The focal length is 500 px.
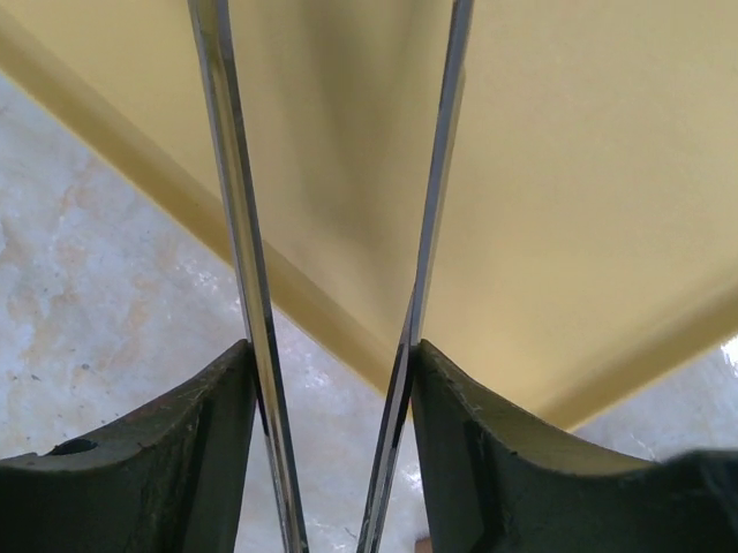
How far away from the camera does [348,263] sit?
0.591ft

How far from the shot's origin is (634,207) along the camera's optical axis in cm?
16.3

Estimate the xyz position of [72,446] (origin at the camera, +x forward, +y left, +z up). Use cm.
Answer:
(7.0, 4.3, -2.5)

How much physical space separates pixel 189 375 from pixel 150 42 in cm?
13.2

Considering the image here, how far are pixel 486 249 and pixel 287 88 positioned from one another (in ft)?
0.28

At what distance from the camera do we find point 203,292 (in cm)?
19.5

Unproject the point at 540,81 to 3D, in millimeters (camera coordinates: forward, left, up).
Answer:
(148, -50, 57)

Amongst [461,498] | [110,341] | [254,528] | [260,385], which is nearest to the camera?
[461,498]

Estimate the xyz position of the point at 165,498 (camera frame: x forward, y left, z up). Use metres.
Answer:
(0.067, 0.028, -0.030)

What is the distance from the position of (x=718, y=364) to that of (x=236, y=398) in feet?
0.58

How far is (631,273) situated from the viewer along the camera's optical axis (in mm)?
173

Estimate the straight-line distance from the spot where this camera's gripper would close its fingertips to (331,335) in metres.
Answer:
0.04

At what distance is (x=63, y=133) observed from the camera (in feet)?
0.56

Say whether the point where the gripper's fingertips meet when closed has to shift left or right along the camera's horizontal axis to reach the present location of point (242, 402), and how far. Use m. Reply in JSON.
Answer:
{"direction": "left", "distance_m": 0.019}

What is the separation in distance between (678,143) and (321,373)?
0.489 feet

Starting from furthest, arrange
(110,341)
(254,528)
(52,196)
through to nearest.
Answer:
1. (254,528)
2. (110,341)
3. (52,196)

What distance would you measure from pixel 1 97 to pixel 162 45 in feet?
0.22

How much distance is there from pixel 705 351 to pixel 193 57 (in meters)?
0.19

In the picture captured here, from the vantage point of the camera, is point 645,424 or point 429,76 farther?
point 645,424

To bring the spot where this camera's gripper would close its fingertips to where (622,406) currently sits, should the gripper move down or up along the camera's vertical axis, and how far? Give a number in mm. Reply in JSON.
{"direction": "down", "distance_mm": 30}

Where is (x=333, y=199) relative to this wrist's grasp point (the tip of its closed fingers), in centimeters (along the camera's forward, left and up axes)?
(2.1, 0.2, 4.8)

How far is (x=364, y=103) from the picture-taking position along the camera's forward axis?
0.15m

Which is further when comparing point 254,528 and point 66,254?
point 254,528

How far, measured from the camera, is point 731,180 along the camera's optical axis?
0.512ft

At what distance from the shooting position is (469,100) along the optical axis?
15.3cm

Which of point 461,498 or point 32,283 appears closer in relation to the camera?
point 461,498

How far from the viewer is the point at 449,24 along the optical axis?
0.14 metres
